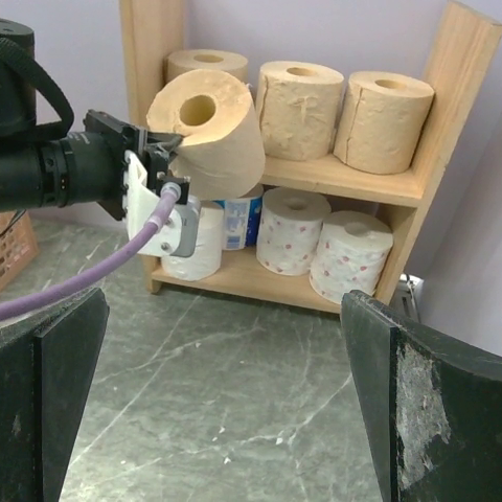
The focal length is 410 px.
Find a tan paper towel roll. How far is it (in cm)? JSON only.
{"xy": [206, 105], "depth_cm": 43.9}
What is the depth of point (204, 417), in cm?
56.6
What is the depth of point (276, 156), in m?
0.581
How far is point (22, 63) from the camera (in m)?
0.247
